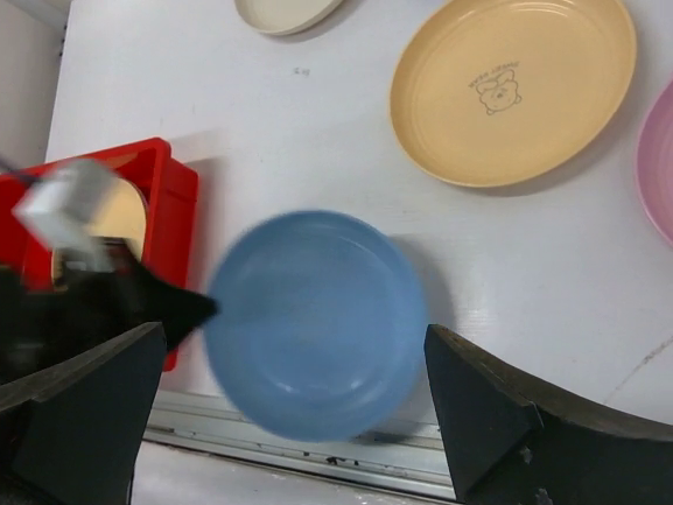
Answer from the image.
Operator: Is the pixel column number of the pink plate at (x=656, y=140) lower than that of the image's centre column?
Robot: no
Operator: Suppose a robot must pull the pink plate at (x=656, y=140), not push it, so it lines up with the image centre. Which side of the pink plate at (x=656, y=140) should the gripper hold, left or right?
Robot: left
